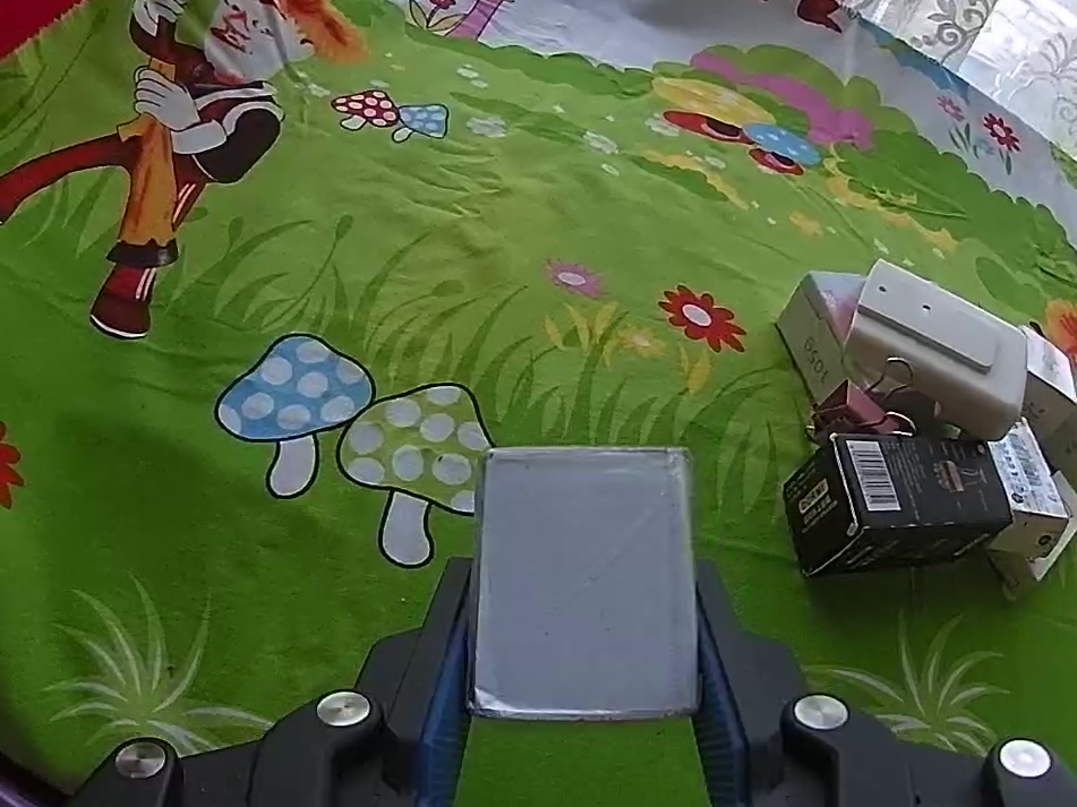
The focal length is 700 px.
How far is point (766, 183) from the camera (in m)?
0.391
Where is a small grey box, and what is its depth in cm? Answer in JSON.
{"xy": [586, 569], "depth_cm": 10.1}
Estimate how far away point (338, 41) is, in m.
0.352
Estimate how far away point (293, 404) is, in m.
0.220
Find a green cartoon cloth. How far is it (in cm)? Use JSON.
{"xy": [409, 165], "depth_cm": 30.9}
